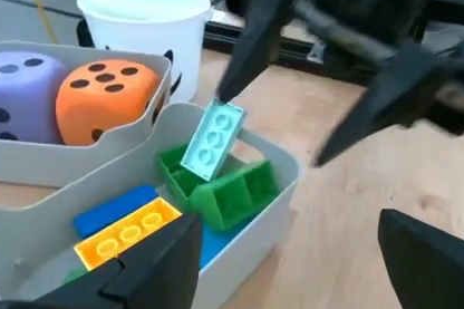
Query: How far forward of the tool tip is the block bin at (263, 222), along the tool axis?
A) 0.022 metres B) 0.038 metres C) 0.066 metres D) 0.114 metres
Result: D)
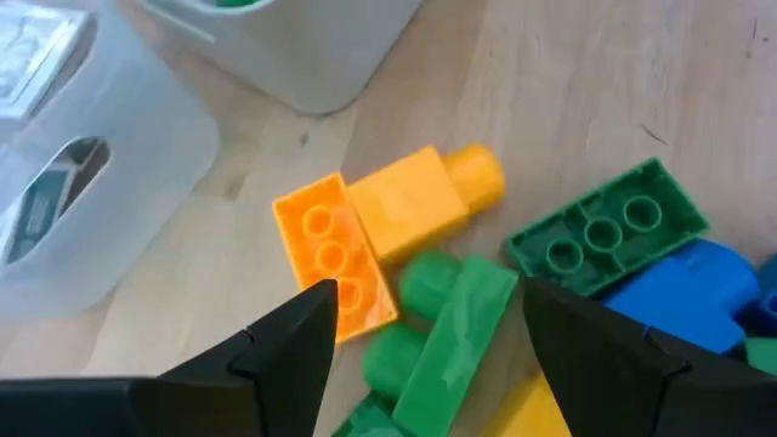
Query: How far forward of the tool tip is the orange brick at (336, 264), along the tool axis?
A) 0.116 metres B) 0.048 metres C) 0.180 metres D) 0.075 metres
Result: B)
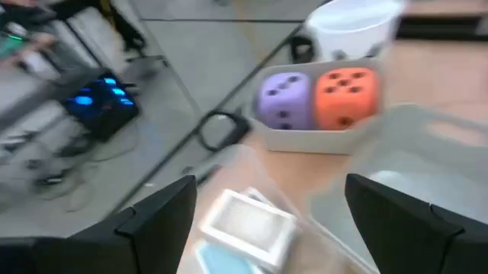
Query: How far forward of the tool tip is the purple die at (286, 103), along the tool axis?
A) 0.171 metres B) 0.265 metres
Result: B)
